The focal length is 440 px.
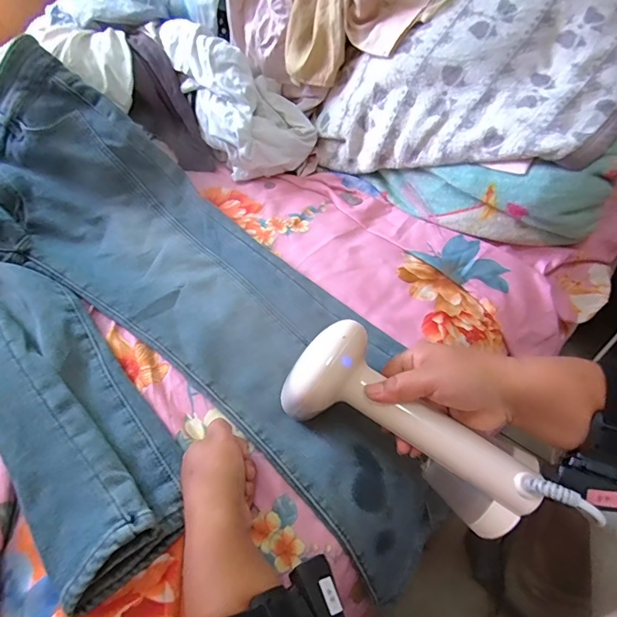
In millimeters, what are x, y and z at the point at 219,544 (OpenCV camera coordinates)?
(-65, 173, 322)

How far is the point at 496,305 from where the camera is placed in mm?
571

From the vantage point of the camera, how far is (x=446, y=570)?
32.54 inches

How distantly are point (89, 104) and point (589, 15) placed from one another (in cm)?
71.9

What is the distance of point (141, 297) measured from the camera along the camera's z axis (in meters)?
0.563

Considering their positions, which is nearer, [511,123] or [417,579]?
[511,123]

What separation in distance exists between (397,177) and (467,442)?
0.432 meters

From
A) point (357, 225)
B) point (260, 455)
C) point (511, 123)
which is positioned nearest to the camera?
point (260, 455)

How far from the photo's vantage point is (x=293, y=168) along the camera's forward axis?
2.445 ft

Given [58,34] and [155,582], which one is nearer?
[155,582]

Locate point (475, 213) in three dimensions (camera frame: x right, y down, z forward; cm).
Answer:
(23.1, -13.1, 60.2)

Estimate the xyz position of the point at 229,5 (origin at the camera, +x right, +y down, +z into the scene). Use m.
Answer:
(-0.134, -0.516, 0.744)

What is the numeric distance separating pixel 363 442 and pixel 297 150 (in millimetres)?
480

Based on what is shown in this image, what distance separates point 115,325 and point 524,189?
21.10 inches

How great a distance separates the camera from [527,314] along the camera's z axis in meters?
0.591

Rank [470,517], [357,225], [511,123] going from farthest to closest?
1. [357,225]
2. [511,123]
3. [470,517]

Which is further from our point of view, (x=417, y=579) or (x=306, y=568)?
(x=417, y=579)

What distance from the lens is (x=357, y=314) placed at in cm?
54.9

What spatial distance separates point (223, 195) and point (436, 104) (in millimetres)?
349

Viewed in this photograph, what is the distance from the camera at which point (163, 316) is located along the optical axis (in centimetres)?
54.4

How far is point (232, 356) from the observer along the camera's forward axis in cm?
50.8

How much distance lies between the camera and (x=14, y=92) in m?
0.671

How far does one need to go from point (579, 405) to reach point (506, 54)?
0.485 metres
